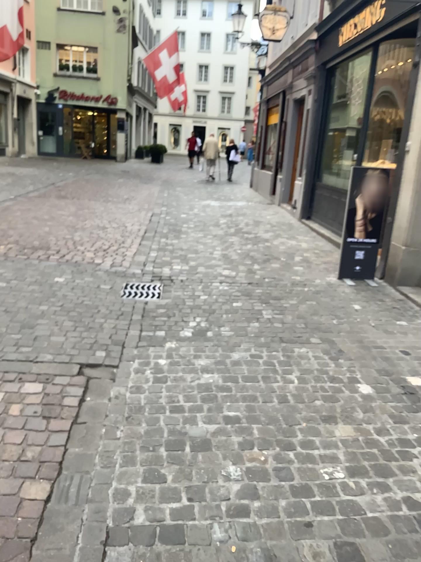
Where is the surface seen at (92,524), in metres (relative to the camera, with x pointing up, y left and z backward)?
(-0.93, 0.44, -1.76)

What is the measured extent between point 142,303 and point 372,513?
103 inches

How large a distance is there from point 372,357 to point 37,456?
2.25 metres

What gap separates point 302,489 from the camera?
2002mm

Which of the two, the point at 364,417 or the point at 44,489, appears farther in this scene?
the point at 364,417

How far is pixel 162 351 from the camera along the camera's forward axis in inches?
126

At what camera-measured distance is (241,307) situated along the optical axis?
4098mm

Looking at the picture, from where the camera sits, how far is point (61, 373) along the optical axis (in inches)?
110

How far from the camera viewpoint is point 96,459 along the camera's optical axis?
2.11 m

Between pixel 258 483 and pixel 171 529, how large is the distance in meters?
0.45

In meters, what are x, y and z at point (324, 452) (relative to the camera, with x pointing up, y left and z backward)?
(-0.84, -0.55, -2.25)

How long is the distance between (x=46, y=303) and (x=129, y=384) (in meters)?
1.47

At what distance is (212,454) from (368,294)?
291 centimetres

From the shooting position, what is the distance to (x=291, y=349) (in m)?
3.36

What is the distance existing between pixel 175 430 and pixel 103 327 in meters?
1.39

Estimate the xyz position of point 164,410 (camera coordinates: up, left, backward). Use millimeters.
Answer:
(-721, 241, -2514)

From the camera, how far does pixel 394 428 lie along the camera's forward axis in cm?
248

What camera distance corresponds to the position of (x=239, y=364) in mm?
3078

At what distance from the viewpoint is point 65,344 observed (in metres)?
3.18
